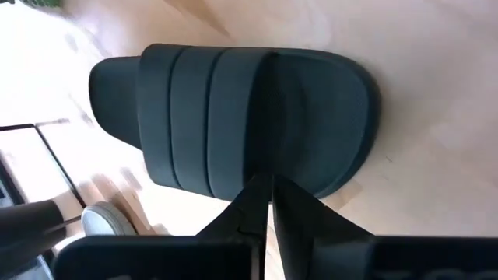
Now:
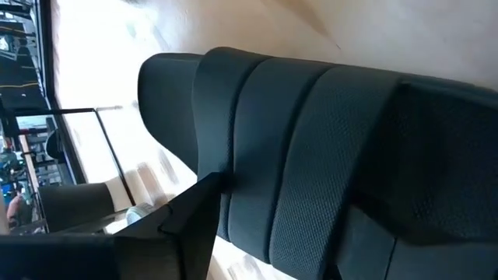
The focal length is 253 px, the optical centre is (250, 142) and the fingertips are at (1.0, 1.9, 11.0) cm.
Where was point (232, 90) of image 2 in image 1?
[166, 76]
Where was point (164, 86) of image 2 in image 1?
[111, 86]
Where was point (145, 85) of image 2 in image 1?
[97, 88]
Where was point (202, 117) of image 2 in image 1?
[144, 104]
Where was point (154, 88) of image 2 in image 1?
[105, 90]
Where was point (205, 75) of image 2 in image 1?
[145, 67]
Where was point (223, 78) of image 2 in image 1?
[159, 67]
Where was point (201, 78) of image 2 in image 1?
[142, 71]
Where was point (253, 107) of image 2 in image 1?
[178, 83]
